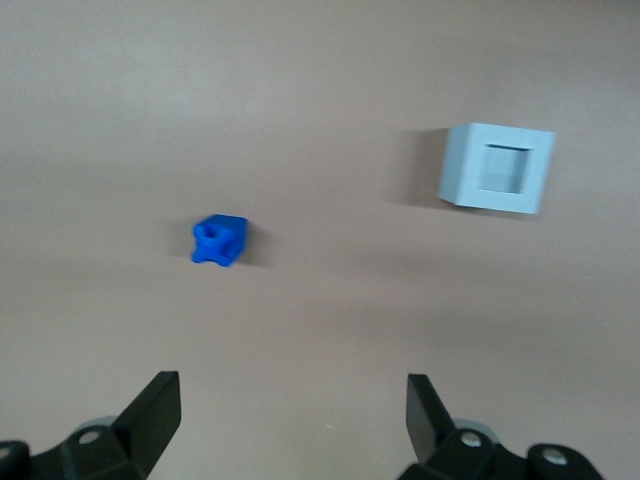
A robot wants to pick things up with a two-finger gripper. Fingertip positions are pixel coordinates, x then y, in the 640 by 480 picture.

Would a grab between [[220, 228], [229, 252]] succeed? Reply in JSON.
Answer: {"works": false, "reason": "too_narrow"}

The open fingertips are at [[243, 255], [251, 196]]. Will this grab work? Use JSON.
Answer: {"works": false, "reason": "finger_hits_object"}

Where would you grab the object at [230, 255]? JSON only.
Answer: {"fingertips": [[208, 269], [222, 211]]}

